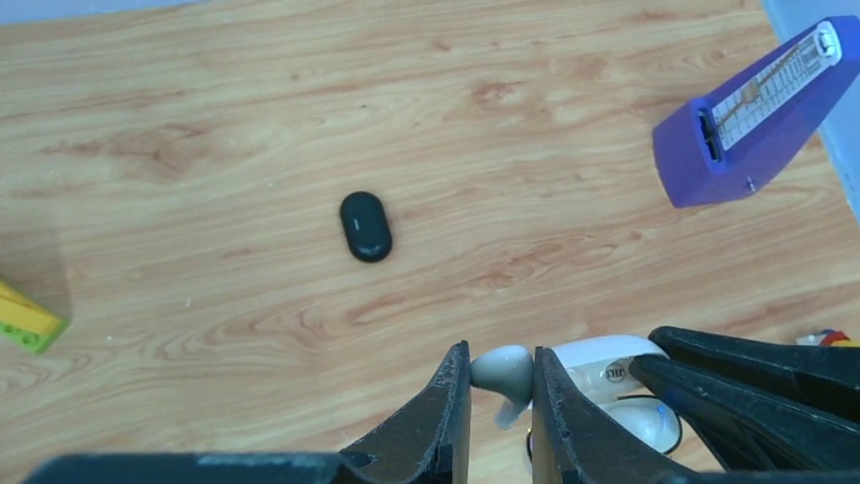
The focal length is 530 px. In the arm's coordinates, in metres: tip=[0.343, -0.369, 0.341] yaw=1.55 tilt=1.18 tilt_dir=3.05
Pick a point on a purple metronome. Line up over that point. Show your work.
Purple metronome: pixel (733, 134)
Going straight down, the gripper lands at: (503, 359)
Error right in the picture ≈ 0.244 m
Error up in the picture ≈ 0.248 m
Picture right, in the arm's axes = (cos(yaw), sin(yaw)) = (cos(1.55), sin(1.55)) = (0.021, 1.000)
Picture up, in the arm's axes = (-sin(yaw), cos(yaw)) = (-1.000, 0.021)
Move = error right × picture right + error up × picture up = 0.244 × (0.021, 1.000) + 0.248 × (-1.000, 0.021) = (-0.243, 0.249) m
Goal = tip + move = (0.343, -0.369) + (-0.243, 0.249) = (0.100, -0.120) m
Length of the move = √((-0.243)² + 0.249²) = 0.348 m
Lined up to begin with (within 0.02 m)? 0.348 ≥ 0.02, so no
